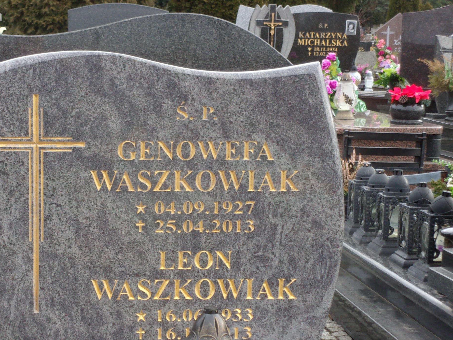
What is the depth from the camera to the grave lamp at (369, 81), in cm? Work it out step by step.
Opposite edges: (368, 69), (368, 91)
Physical size parallel to the image plane ≈ 22.6 cm
Size in the image = 91 - 69 = 22 px
Focal length ≈ 1180 px
Depth = focal length · physical size / size in the image = 1180 · 22.6 / 22 = 1212.2 cm
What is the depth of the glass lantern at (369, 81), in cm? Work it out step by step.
Opposite edges: (369, 69), (369, 91)
Physical size parallel to the image plane ≈ 22.5 cm
Size in the image = 91 - 69 = 22 px
Depth = focal length · physical size / size in the image = 1180 · 22.5 / 22 = 1206.8 cm
